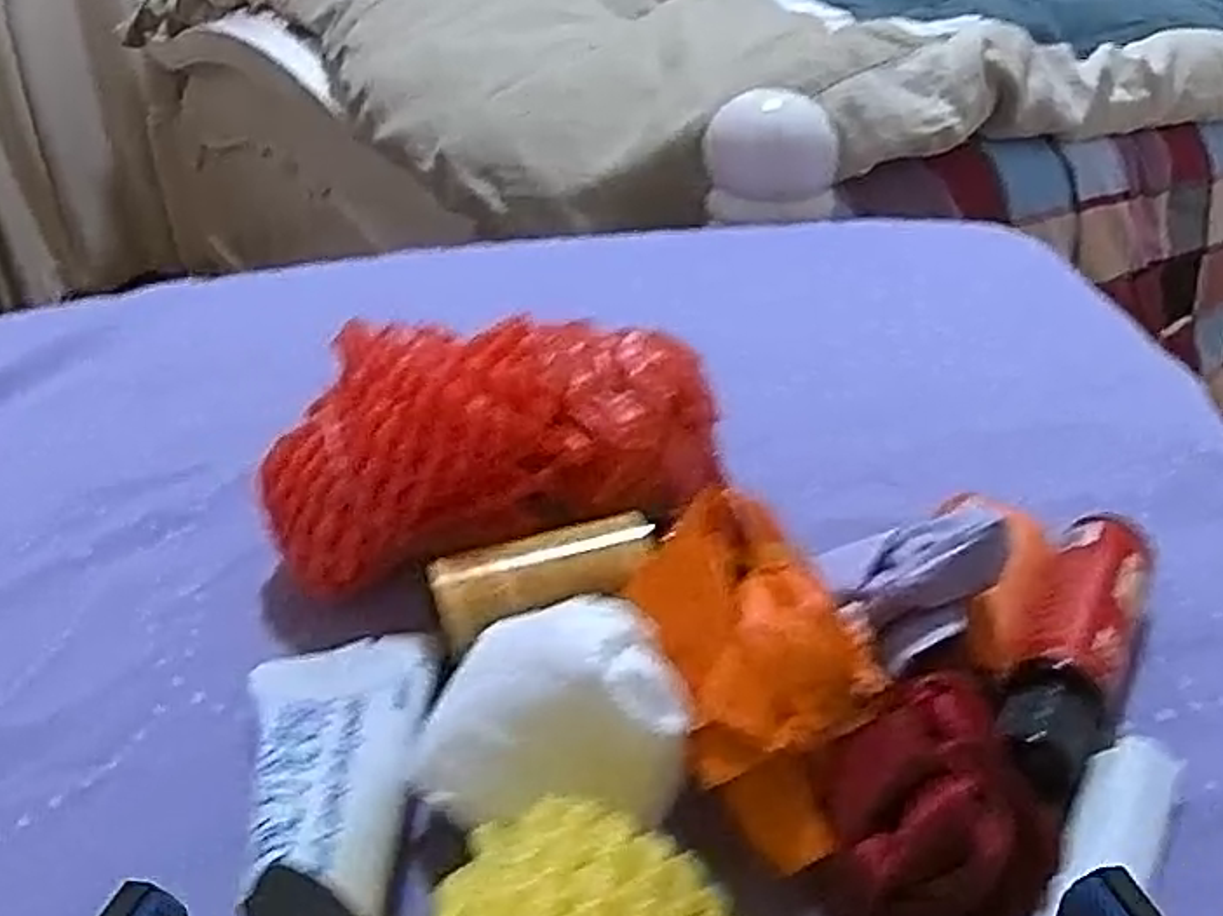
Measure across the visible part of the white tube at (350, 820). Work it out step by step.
Actual size ≈ 2.7 cm
Opposite edges: (250, 799), (407, 832)
Size in pixels = √((407 - 250)² + (832 - 799)²) = 160 px
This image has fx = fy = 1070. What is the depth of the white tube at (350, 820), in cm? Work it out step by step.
Depth = focal length × actual size / size in pixels = 1070 × 2.7 / 160 = 18.1 cm
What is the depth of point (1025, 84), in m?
0.525
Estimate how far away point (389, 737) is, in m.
0.195
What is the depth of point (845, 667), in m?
0.176
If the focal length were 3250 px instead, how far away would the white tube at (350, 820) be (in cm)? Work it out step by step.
Depth = focal length × actual size / size in pixels = 3250 × 2.7 / 160 = 54.8 cm
